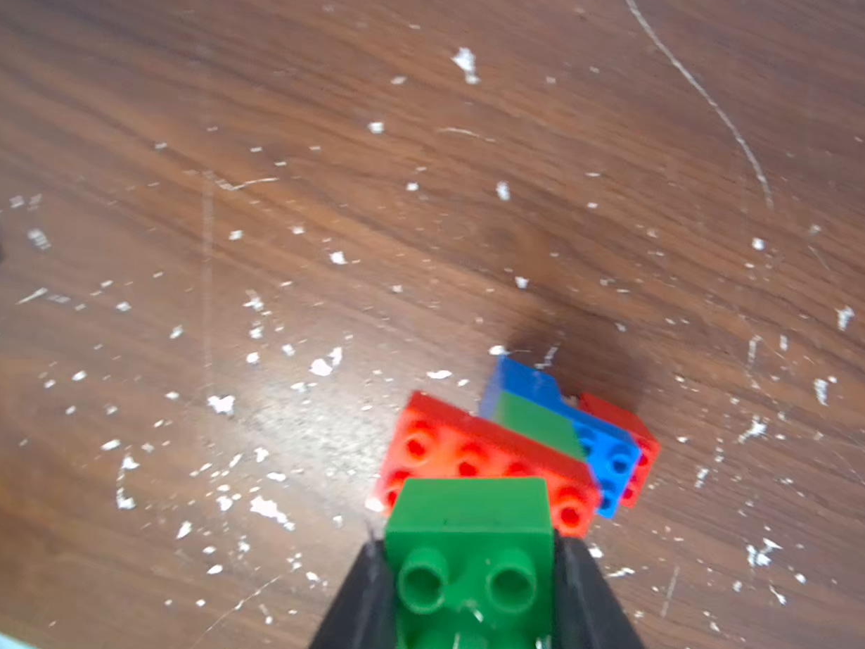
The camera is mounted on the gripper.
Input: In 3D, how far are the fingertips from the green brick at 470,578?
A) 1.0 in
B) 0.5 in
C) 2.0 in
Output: B
